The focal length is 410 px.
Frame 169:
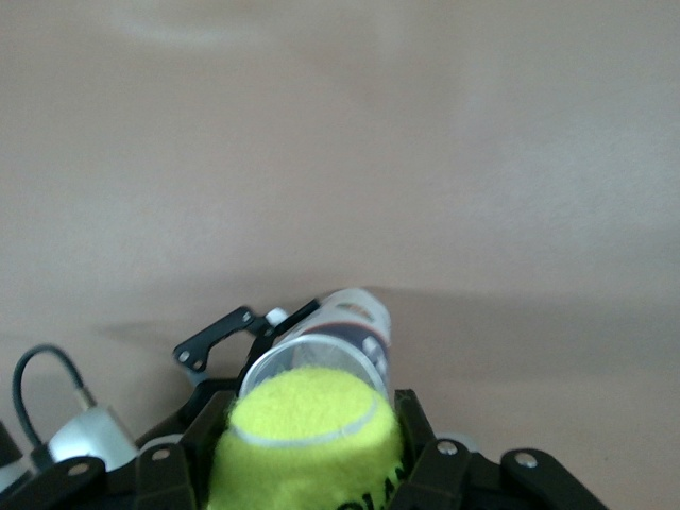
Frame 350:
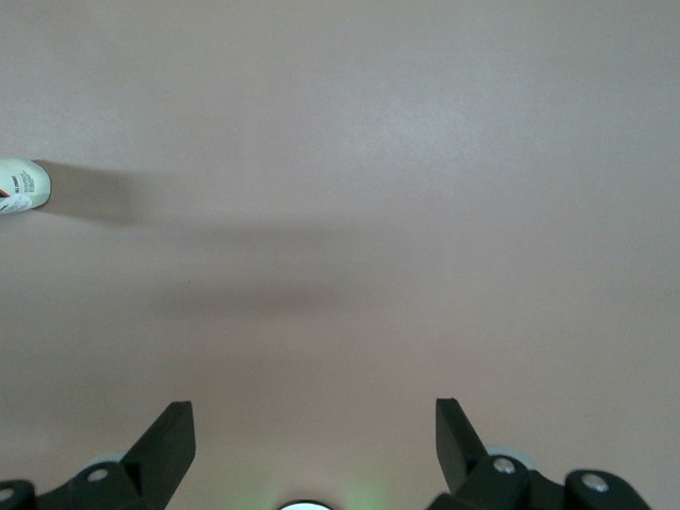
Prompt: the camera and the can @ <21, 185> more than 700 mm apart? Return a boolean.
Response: false

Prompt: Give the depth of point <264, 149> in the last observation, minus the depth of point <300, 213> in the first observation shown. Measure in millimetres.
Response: 171

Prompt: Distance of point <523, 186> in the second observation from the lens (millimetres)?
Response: 584

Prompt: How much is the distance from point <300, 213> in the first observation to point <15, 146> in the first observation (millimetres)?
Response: 336

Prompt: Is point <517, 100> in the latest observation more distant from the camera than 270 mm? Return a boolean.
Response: true

